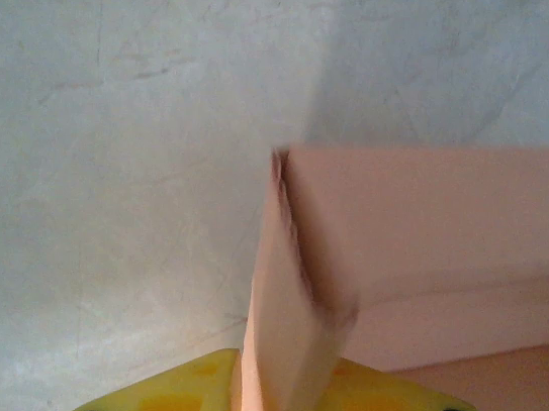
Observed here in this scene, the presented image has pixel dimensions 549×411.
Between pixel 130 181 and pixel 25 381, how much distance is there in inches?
2.43

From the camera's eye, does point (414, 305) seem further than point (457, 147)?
No

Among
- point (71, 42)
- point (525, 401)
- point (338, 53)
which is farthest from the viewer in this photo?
point (525, 401)

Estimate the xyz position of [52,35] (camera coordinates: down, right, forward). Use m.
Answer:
(-0.039, -0.051, 0.091)

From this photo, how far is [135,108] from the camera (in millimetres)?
102

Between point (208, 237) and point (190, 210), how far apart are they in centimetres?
1.0

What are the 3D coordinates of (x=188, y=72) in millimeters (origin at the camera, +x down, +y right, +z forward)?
(-35, -23, 106)

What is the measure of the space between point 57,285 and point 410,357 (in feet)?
0.394

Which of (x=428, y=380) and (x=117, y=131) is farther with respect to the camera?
(x=428, y=380)

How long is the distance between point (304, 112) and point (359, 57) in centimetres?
2.6

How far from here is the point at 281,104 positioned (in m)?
0.120

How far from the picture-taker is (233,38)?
109mm

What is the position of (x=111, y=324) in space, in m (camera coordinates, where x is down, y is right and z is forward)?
(0.034, -0.047, 0.111)

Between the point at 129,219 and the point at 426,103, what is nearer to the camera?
the point at 129,219

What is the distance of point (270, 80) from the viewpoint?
11.6cm

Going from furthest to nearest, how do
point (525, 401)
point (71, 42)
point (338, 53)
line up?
point (525, 401) → point (338, 53) → point (71, 42)

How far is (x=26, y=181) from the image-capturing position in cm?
9.4

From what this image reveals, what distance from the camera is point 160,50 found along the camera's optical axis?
0.333ft

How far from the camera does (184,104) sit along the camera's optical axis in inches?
4.22

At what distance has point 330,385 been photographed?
0.070 m

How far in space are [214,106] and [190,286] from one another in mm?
53

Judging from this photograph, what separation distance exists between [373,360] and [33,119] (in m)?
0.127

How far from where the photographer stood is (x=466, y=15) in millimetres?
143
